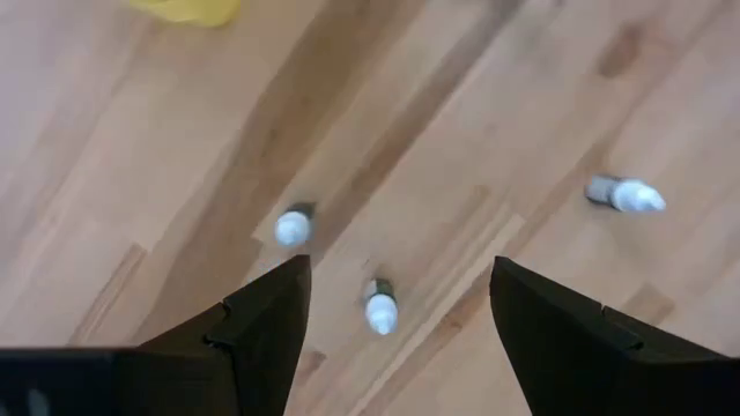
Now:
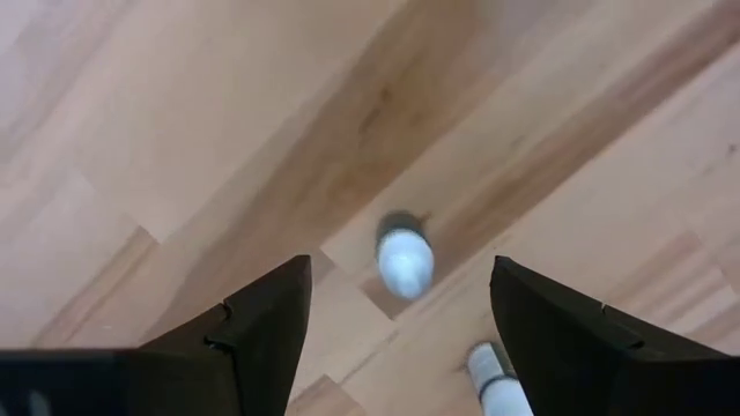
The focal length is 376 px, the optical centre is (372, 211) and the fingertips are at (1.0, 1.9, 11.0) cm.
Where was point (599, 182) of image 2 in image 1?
[419, 161]
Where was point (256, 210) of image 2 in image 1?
[207, 218]
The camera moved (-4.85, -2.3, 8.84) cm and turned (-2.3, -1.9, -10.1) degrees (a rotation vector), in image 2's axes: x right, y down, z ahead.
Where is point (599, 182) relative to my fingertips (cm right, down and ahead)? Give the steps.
In image 1: (419, 161)
Lens distortion: small
With the camera's turn undone = (419, 161) rotated by (2.3, 1.9, 10.1) degrees = (441, 156)
Parallax in x = 441 - 599 = -158 px
Pixels from centre = 441 - 372 = 69 px
Depth = (focal length * move right - pixels from centre * move ahead) / parallax = (376 * (-4.85) - 69 * 8.84) / (-158) = (-1823.6 - 609.96) / (-158) = -2433.56 / (-158) = 15.4 cm
Right of the camera = (x - centre x) * depth / focal length = (599 - 372) * 15.4 / 376 = 9.3 cm
Down from the camera = (y - centre y) * depth / focal length = (182 - 211) * 15.4 / 376 = -1.2 cm
Offset = (right, down, depth) - fingertips = (9.3, -1.2, 15.4) - (1.0, 1.9, 11.0) = (8.3, -3.1, 4.4) cm
Would closing now pinch that exact spot? no
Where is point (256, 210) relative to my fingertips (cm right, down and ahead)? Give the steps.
In image 1: (207, 218)
Lens distortion: small
With the camera's turn undone = (207, 218) rotated by (2.3, 1.9, 10.1) degrees = (224, 175)
Parallax in y = 175 - 210 = -35 px
Pixels from centre = 175 - 211 = -36 px
Depth = (focal length * move down - pixels from centre * move ahead) / parallax = (376 * (-2.3) - (-36) * 8.84) / (-35) = (-864.8 - (-318.24)) / (-35) = -546.56 / (-35) = 15.6 cm
Right of the camera = (x - centre x) * depth / focal length = (256 - 372) * 15.6 / 376 = -4.8 cm
Down from the camera = (y - centre y) * depth / focal length = (210 - 211) * 15.6 / 376 = 0.0 cm
Offset = (right, down, depth) - fingertips = (-4.8, 0.0, 15.6) - (1.0, 1.9, 11.0) = (-5.8, -1.9, 4.6) cm
Would closing now pinch that exact spot? no
